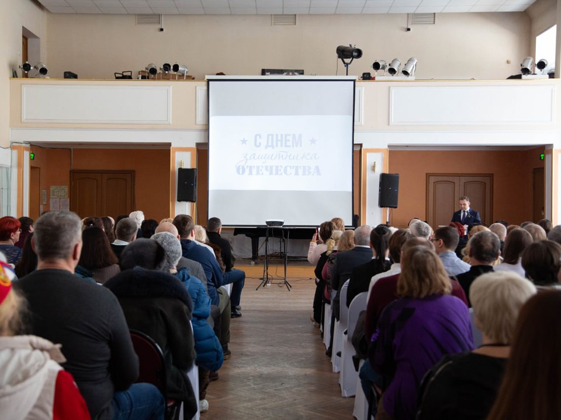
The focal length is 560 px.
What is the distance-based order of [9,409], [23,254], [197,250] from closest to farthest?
[9,409] < [23,254] < [197,250]

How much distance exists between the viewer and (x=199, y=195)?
12820 mm

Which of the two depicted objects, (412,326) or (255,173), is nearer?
(412,326)

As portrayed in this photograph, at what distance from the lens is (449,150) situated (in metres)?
12.6

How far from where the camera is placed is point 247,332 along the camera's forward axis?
5793 millimetres

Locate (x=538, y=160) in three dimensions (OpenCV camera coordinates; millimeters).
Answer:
(5425, -1038, 11812)

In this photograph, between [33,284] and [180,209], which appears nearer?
[33,284]

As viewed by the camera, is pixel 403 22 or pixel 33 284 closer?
pixel 33 284

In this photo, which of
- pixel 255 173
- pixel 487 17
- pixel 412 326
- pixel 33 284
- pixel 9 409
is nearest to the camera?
pixel 9 409

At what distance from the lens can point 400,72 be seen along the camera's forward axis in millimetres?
12609

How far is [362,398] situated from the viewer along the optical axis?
3.39 metres

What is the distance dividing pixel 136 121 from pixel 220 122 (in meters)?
1.58

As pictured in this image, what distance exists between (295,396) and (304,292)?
4399mm

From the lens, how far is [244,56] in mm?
12625

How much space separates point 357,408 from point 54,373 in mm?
2494

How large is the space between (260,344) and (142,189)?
27.7 feet

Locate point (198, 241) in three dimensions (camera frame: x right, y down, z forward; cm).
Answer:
(-76, 29, 523)

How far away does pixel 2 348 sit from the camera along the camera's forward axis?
1384 millimetres

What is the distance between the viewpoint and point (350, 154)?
10078 mm

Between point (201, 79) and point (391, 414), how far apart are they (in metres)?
11.3

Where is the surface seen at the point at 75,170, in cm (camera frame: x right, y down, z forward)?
(-469, -90, 1288)

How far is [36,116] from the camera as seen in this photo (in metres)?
10.4

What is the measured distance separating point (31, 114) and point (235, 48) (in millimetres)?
4636
